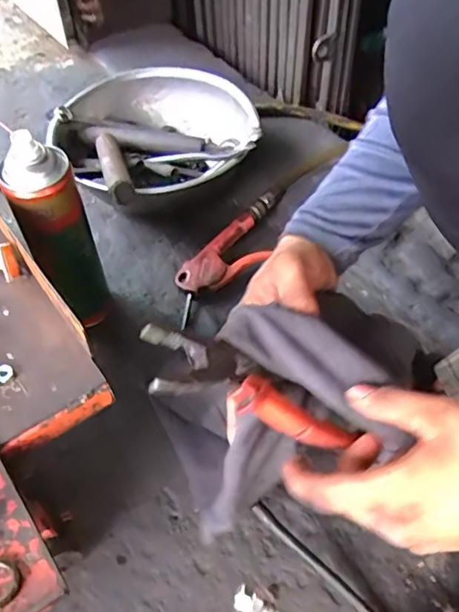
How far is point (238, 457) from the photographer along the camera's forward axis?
1.149 feet

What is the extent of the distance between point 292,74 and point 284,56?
0.116 feet

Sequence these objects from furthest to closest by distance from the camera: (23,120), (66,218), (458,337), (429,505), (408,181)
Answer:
(23,120)
(458,337)
(66,218)
(408,181)
(429,505)

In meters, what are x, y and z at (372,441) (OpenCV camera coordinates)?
(0.094, 0.089, 0.339)

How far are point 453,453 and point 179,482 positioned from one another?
0.304 meters

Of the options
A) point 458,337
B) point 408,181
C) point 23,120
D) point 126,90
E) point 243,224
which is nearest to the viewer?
point 408,181

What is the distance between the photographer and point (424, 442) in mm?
280

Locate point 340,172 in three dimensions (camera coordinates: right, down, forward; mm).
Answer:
(90, -107, 440)

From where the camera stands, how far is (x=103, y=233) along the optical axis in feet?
2.381

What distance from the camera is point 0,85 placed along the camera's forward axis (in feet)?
3.258

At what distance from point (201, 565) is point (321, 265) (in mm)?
286

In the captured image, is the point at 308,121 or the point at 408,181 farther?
the point at 308,121

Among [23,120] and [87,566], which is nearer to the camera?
[87,566]

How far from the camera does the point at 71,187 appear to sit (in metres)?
0.492

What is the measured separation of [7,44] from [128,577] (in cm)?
100.8

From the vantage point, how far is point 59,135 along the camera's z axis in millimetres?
736

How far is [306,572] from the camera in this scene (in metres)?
0.445

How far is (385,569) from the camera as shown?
0.444m

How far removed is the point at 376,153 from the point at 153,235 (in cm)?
36.5

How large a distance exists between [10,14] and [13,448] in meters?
1.079

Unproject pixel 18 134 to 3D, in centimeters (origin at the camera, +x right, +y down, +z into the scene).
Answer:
(-17.8, -14.2, 46.5)

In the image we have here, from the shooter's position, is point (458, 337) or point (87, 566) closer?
point (87, 566)

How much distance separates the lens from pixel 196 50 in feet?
3.300
